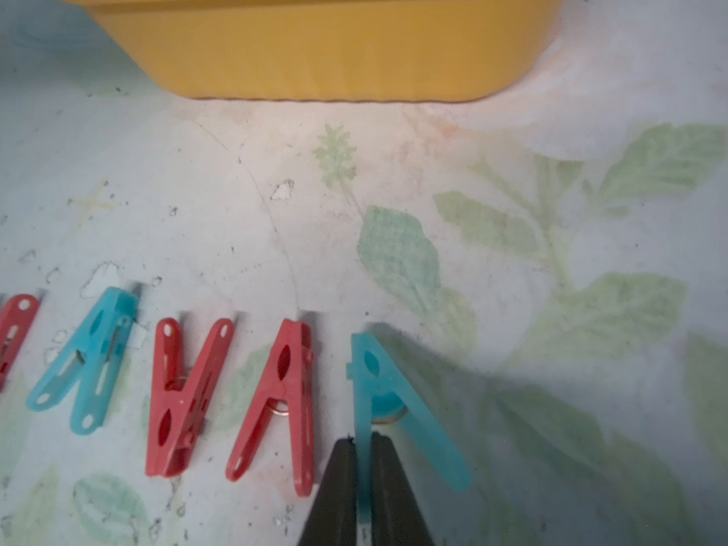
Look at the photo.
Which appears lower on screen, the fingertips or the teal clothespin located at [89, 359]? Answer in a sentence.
In the frame, the fingertips appear lower than the teal clothespin located at [89, 359].

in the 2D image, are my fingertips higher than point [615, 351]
No.

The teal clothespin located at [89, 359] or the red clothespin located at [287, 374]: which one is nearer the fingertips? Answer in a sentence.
Looking at the teal clothespin located at [89, 359] and the red clothespin located at [287, 374], the one closer to the robot's fingers is the red clothespin.

